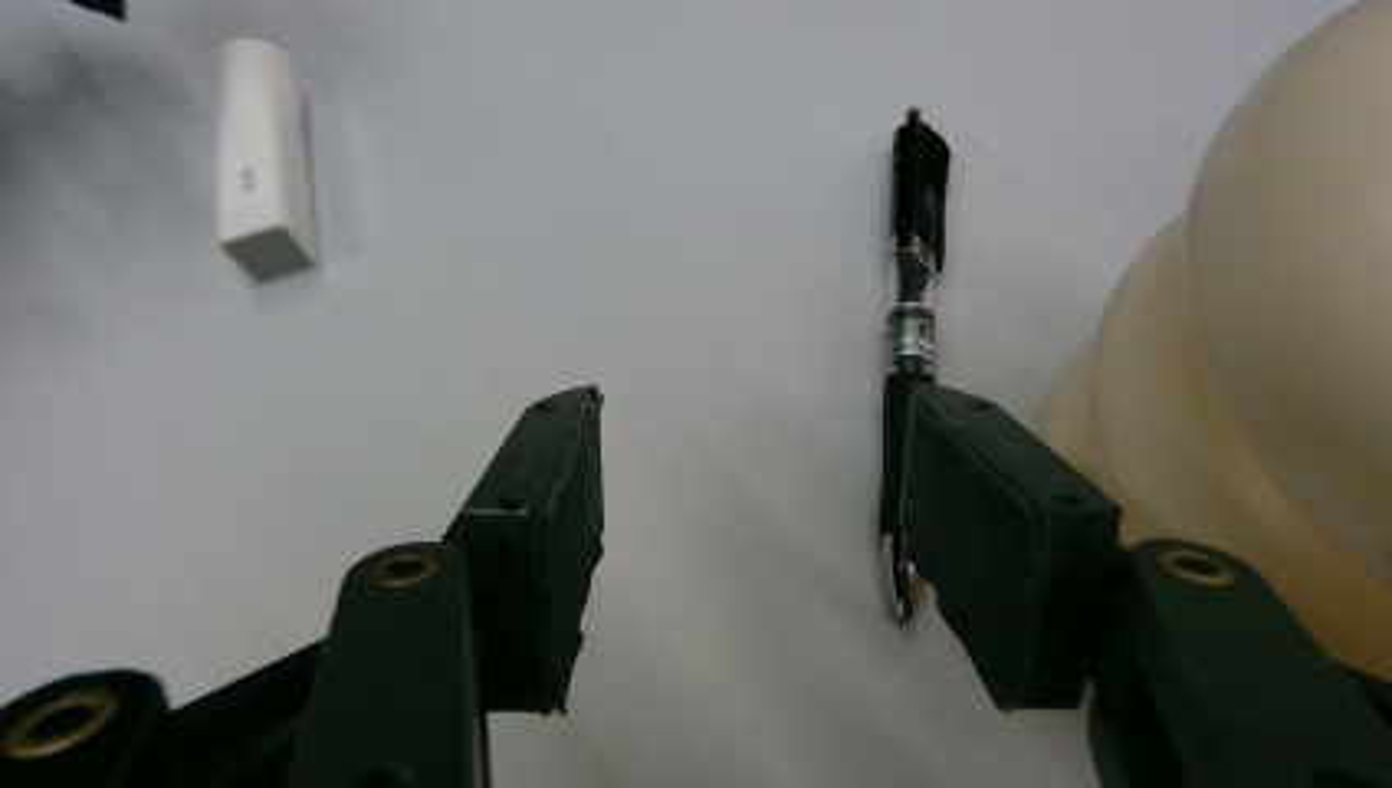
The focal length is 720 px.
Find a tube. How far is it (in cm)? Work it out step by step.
Pixel: (261, 155)
Edge pixels: (218, 163), (309, 155)
Size in pixels = √((309 - 218)² + (163 - 155)²) = 91 px
Real size ≈ 2.6 cm
Depth = focal length × real size / size in pixels = 720 × 2.6 / 91 = 20.6 cm
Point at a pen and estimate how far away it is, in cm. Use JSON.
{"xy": [911, 247], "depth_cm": 18.3}
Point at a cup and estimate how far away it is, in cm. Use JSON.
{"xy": [1282, 310], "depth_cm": 7.5}
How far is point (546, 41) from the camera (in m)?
0.26
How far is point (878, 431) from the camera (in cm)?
16.7
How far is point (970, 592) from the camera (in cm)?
8.1
